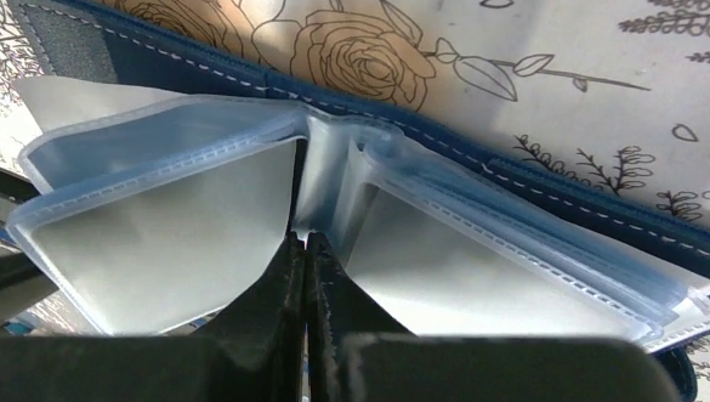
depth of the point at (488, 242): 9.8 centimetres.
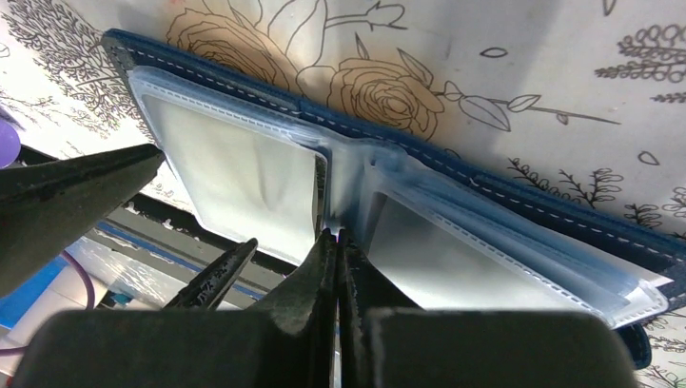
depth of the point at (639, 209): 8.8 centimetres.
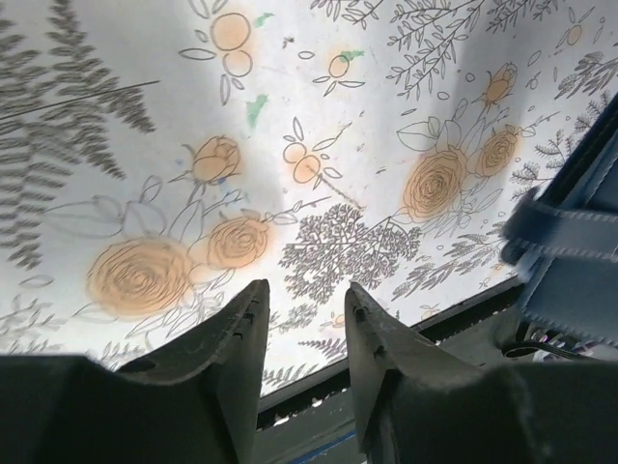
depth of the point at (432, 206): 22.2 centimetres.
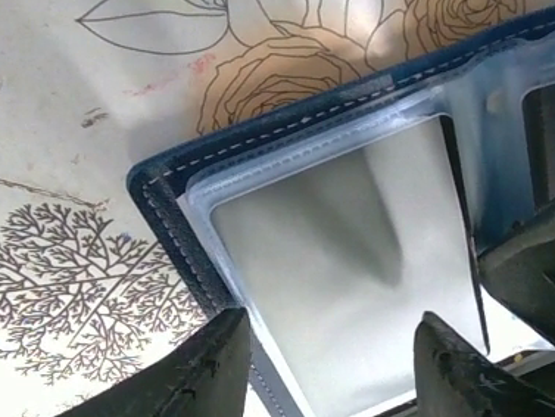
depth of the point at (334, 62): 12.8 centimetres.
